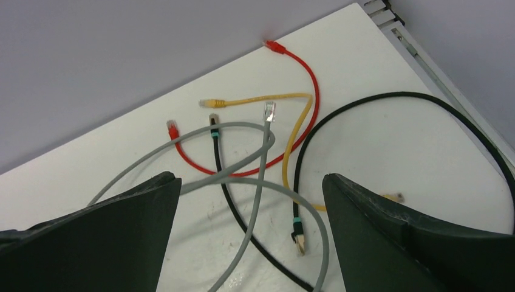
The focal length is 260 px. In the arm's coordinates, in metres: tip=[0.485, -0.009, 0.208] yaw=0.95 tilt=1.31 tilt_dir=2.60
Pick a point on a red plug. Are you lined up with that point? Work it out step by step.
Red plug: pixel (272, 45)
Going straight down, the gripper lands at: (297, 224)
Error right in the picture ≈ -0.022 m
Error up in the picture ≈ 0.287 m
Picture right, in the arm's axes = (cos(yaw), sin(yaw)) = (cos(0.95), sin(0.95)) = (0.582, 0.813)
Picture up, in the arm's axes = (-sin(yaw), cos(yaw)) = (-0.813, 0.582)
Move = error right × picture right + error up × picture up = -0.022 × (0.582, 0.813) + 0.287 × (-0.813, 0.582) = (-0.246, 0.149) m
Goal = tip + move = (0.485, -0.009) + (-0.246, 0.149) = (0.239, 0.140) m
Distance to move = √((-0.246)² + 0.149²) = 0.288 m
Lined up (within 0.02 m)? 0.288 ≥ 0.02, so no
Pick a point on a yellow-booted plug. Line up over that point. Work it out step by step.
Yellow-booted plug: pixel (213, 103)
Going straight down, the gripper lands at: (297, 224)
Error right in the picture ≈ -0.123 m
Error up in the picture ≈ 0.193 m
Picture right, in the arm's axes = (cos(yaw), sin(yaw)) = (cos(0.95), sin(0.95)) = (0.582, 0.813)
Picture up, in the arm's axes = (-sin(yaw), cos(yaw)) = (-0.813, 0.582)
Move = error right × picture right + error up × picture up = -0.123 × (0.582, 0.813) + 0.193 × (-0.813, 0.582) = (-0.228, 0.012) m
Goal = tip + move = (0.485, -0.009) + (-0.228, 0.012) = (0.257, 0.003) m
Distance to move = √((-0.228)² + 0.012²) = 0.228 m
Lined up before the move (within 0.02 m)? 0.228 ≥ 0.02, so no
